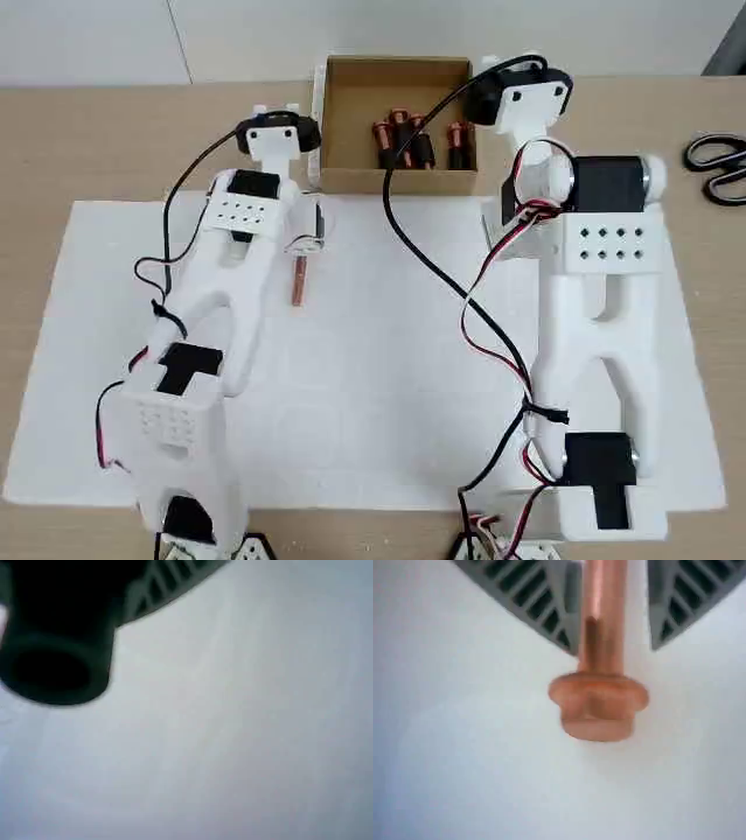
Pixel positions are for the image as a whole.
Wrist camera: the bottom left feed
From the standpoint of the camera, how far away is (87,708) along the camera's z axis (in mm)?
269

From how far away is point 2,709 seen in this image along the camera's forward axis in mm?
268

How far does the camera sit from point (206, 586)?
0.831ft

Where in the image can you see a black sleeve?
(56,671)
